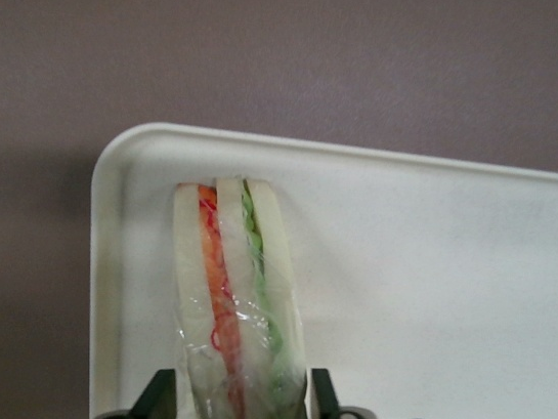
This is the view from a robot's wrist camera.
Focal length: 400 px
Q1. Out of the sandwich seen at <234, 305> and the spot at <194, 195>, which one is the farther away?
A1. the spot at <194, 195>

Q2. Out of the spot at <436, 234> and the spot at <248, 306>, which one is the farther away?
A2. the spot at <436, 234>

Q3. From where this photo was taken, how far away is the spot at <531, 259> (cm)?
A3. 22.0 cm

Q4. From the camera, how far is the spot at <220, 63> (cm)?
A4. 20.0 cm

